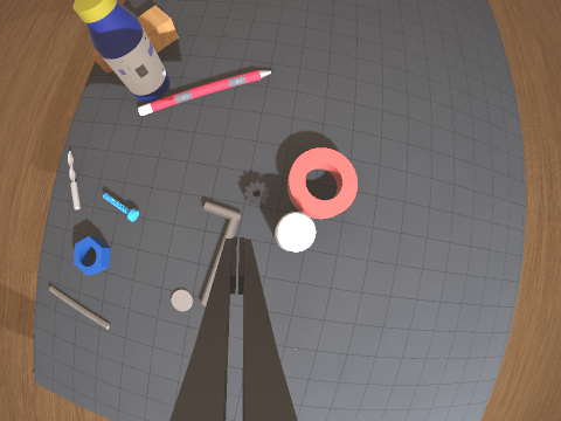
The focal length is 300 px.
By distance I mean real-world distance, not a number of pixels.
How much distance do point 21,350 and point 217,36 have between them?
155.6 cm

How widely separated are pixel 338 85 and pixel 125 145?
0.22 meters

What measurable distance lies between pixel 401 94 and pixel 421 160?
7.4 cm

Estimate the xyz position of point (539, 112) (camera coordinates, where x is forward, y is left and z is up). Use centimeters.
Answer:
(120.5, -154.2, 55.4)

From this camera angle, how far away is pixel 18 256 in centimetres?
95.1

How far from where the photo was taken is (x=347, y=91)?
0.911ft

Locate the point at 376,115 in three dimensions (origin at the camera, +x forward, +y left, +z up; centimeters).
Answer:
(27.6, -9.9, 9.4)

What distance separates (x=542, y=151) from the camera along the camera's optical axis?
1.17 metres

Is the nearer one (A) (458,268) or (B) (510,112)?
(A) (458,268)

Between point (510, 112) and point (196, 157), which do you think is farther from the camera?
point (510, 112)

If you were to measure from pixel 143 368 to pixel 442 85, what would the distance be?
0.44 m

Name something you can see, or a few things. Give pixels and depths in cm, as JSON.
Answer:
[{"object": "hex key", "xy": [228, 234], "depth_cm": 24.7}, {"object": "gear", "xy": [260, 190], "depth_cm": 24.9}, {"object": "bolt", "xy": [122, 207], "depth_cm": 24.3}, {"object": "pen", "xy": [202, 90], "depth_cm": 26.0}, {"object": "coin", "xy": [181, 299], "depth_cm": 24.2}, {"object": "nut", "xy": [84, 255], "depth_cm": 23.6}]

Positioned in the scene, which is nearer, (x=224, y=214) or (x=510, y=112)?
(x=224, y=214)

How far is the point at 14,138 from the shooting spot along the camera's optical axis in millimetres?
1016

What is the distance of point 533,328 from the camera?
1.05 m

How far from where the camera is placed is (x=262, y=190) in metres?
0.25

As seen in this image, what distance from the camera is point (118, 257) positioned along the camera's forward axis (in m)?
0.24

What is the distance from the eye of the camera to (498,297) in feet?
0.86
